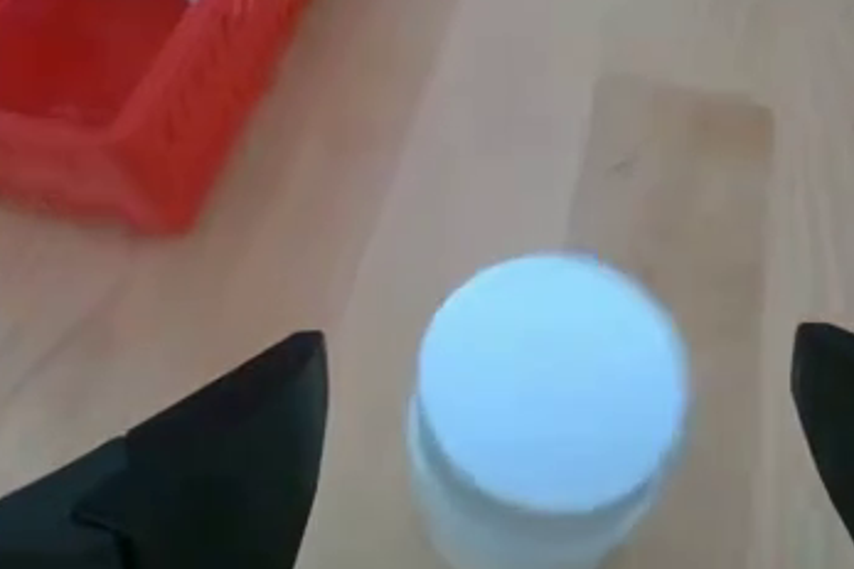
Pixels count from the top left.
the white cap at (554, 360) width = 3.4cm
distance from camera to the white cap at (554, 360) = 10.3cm
